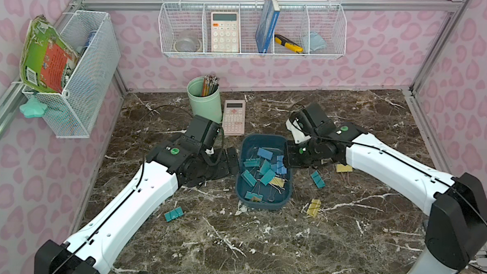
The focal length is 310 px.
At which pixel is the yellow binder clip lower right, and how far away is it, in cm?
(315, 203), 91.4 cm
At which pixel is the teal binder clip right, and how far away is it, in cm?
(320, 182), 95.9 cm
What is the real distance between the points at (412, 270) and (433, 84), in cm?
78.7
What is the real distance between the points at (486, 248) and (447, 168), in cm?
25.9
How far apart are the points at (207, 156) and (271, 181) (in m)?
0.344
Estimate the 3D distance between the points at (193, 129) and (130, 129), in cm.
59.8
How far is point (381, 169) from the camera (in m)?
0.545
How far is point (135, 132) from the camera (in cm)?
110.5
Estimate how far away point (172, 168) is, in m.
0.530
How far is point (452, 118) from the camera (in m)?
1.061
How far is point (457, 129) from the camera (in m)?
1.041
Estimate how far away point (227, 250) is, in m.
0.846
